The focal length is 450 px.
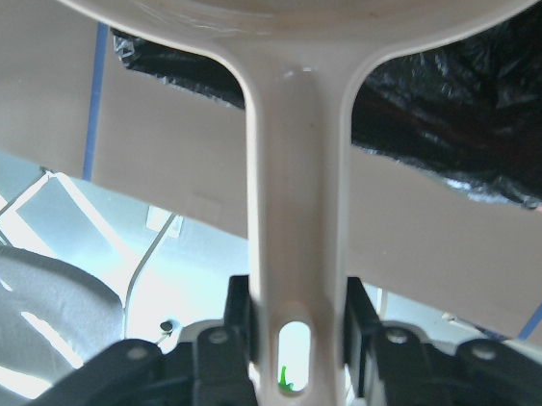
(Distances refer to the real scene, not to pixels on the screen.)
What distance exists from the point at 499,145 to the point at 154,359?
30.7cm

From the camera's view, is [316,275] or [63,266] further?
[63,266]

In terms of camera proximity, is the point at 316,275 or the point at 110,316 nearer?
the point at 316,275

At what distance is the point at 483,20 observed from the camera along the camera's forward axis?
12.8 cm

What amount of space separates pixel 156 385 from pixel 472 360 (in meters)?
0.071

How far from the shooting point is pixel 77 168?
476mm

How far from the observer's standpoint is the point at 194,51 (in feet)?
0.420

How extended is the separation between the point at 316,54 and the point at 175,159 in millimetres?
350

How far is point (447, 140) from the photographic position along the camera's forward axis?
335 mm

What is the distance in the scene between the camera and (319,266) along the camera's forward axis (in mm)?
133

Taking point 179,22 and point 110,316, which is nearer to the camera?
point 179,22

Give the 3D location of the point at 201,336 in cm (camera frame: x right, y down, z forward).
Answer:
(-1.7, 3.3, 11.0)

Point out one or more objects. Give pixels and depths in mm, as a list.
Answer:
- dustpan handle (296, 198): 130 mm
- black bag (469, 101): 324 mm

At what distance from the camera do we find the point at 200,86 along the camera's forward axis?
327mm

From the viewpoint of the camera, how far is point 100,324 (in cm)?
103.7

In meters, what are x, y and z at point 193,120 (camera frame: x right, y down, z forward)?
(-0.076, -0.081, 0.437)

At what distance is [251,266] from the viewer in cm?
13.8

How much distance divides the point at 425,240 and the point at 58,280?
86.3cm
